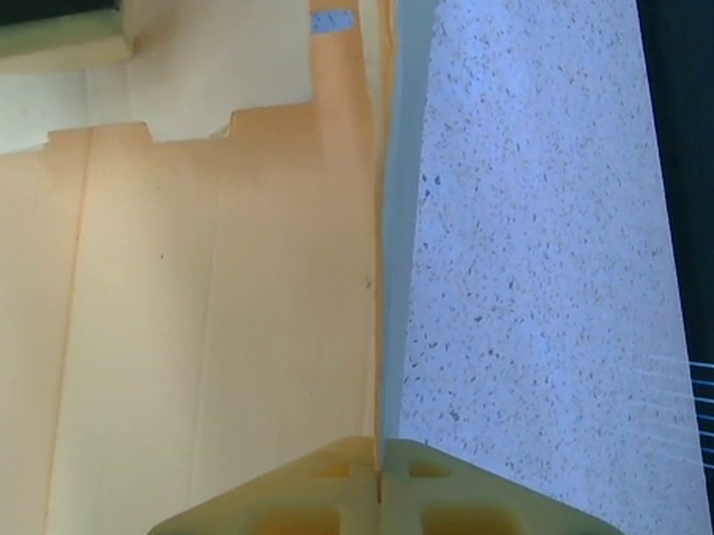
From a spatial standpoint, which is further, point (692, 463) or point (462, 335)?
point (692, 463)

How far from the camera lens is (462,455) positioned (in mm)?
295

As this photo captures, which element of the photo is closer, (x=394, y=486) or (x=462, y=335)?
(x=394, y=486)

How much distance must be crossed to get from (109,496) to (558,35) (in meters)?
0.32

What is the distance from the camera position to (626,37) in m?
0.41

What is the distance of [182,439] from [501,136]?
0.713ft

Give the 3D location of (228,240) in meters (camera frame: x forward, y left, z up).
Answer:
(0.153, 0.032, 0.007)

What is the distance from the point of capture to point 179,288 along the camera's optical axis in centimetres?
15.7

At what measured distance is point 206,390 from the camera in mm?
157

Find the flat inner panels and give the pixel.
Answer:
(149, 330)

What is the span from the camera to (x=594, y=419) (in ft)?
1.28

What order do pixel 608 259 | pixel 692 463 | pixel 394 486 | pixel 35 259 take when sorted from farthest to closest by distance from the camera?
1. pixel 692 463
2. pixel 608 259
3. pixel 35 259
4. pixel 394 486

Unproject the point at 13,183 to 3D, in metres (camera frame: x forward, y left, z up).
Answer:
(0.149, 0.083, 0.020)

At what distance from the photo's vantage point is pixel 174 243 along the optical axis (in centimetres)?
15.6

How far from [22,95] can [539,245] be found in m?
0.27

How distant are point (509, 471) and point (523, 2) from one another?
0.807 ft

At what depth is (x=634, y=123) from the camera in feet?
1.37

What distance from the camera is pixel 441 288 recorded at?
0.28m
